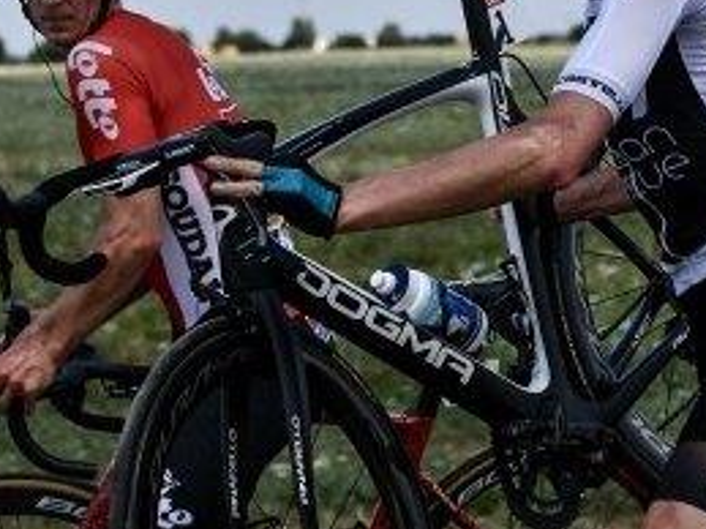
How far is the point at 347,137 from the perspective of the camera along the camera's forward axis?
22.4 feet

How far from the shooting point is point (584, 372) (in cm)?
744

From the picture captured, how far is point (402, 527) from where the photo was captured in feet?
22.0

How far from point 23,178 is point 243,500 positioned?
115 feet

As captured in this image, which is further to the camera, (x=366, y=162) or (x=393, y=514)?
(x=366, y=162)

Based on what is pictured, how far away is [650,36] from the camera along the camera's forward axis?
646 centimetres

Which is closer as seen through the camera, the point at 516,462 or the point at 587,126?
the point at 587,126

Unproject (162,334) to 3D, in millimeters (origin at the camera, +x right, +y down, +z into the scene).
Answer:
(-1266, 461, 22882)

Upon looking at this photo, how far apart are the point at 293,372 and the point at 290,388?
3 cm

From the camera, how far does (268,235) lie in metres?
6.70

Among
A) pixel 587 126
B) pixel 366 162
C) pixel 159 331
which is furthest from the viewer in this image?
pixel 366 162

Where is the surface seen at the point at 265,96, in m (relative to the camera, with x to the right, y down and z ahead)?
(-1.72, -3.30, 67.82)

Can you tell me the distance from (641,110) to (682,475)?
0.76 metres

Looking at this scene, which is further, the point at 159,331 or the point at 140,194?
the point at 159,331

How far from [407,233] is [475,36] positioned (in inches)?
840

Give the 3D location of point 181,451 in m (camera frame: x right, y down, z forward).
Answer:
(-0.35, 0.38, 6.97)

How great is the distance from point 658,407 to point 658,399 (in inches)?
4.5

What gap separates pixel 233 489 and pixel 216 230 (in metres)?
0.65

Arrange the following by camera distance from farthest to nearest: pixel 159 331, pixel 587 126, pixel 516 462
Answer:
pixel 159 331, pixel 516 462, pixel 587 126

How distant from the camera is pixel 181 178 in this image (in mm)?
7334

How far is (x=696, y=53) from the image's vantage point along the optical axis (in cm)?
666

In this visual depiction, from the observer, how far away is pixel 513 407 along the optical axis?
24.1 feet

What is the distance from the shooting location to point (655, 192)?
268 inches
